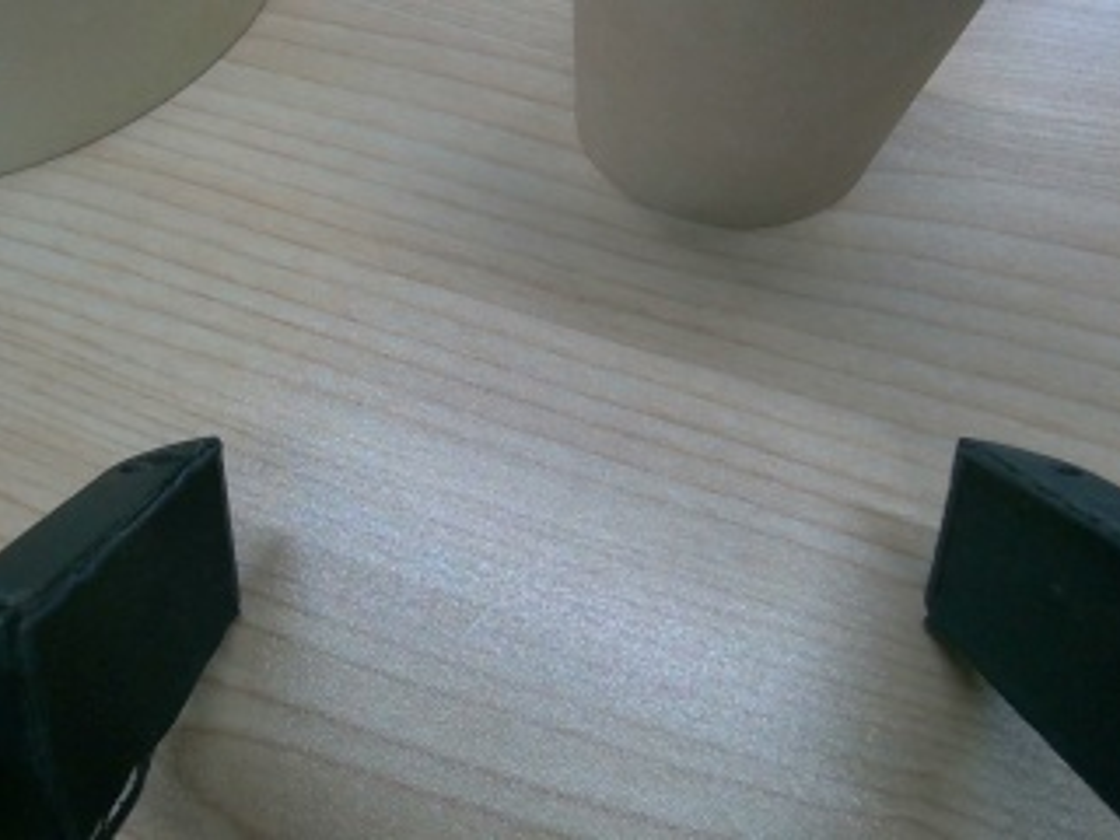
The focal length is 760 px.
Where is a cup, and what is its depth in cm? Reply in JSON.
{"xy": [743, 96], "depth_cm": 10.1}
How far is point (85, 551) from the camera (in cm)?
6.1
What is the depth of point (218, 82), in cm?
14.4
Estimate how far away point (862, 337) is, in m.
0.117
